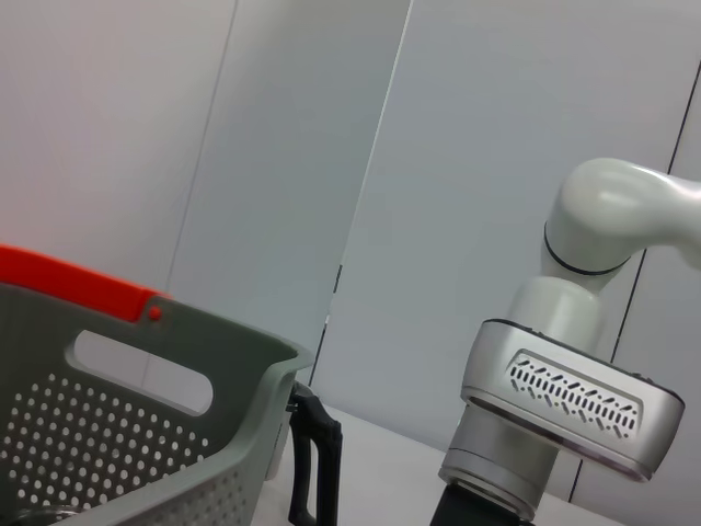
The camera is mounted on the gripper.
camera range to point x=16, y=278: 0.445 m.
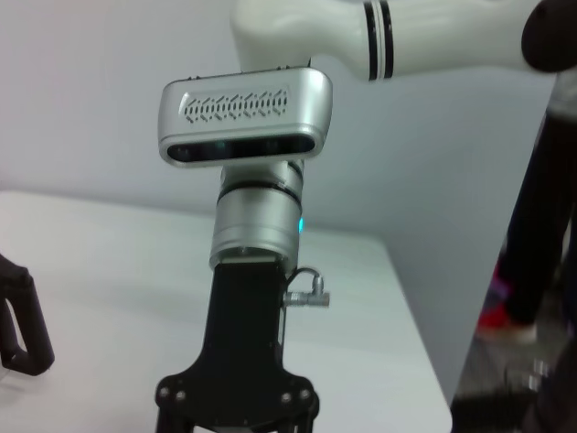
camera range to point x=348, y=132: 0.826 m.
